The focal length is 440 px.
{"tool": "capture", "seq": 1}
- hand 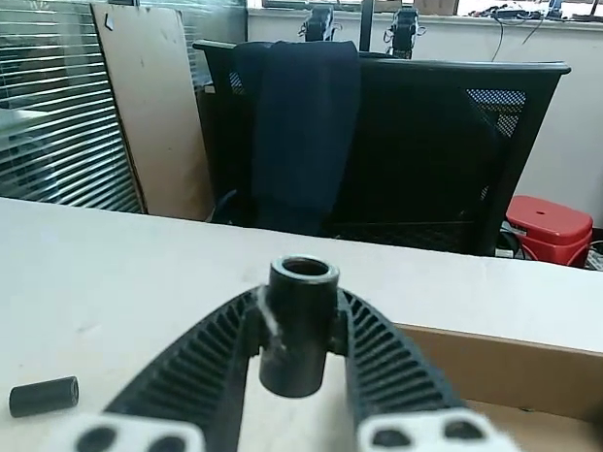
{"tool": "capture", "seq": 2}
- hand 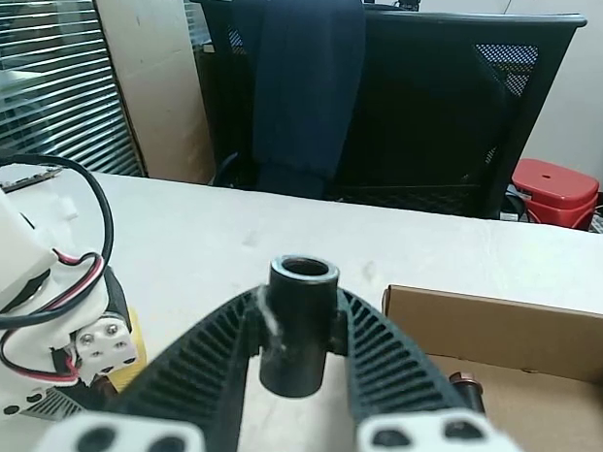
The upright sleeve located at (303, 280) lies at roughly 12.2 centimeters from the camera.
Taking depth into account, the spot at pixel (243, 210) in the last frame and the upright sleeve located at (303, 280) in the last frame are 36.4 centimeters apart.
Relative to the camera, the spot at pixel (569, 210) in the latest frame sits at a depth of 140.4 centimeters.
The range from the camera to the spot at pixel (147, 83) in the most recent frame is 131.8 centimeters.
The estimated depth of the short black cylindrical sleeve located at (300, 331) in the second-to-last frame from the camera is 12.5 centimeters.
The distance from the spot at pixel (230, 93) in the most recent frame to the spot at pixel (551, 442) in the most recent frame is 58.7 centimeters.
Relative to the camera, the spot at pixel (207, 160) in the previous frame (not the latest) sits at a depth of 179.5 centimeters.
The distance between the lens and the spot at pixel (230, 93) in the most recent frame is 66.7 centimeters.
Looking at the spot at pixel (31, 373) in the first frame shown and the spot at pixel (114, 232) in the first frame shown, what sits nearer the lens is the spot at pixel (31, 373) in the first frame shown.
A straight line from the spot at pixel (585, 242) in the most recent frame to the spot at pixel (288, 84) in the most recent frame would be 35.7 centimeters long.
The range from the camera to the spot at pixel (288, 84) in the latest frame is 50.3 centimeters.
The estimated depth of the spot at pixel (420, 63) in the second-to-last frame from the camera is 51.4 centimeters.
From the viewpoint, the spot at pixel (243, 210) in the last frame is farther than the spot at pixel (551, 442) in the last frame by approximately 23.6 centimeters.
